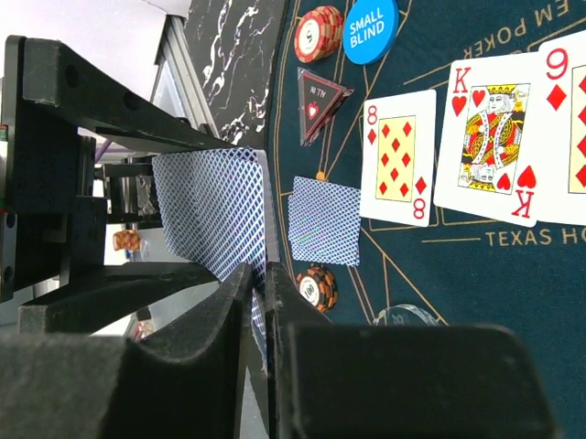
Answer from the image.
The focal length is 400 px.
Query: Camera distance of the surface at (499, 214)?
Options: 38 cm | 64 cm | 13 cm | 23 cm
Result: 23 cm
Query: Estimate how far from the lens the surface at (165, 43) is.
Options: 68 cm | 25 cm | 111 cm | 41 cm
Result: 68 cm
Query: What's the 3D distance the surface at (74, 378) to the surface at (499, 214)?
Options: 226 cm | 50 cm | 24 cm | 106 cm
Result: 24 cm
